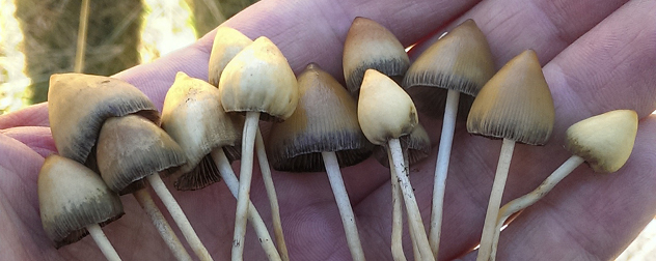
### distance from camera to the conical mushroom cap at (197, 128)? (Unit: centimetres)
That's 15.6 cm.

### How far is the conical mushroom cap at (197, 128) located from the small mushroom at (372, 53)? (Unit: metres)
The distance is about 0.038 m.

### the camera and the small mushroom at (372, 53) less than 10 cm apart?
no

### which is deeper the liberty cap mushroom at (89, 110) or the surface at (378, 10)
That would be the surface at (378, 10).

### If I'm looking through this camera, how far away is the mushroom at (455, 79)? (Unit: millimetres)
Close to 166 mm.

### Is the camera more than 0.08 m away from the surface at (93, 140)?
yes

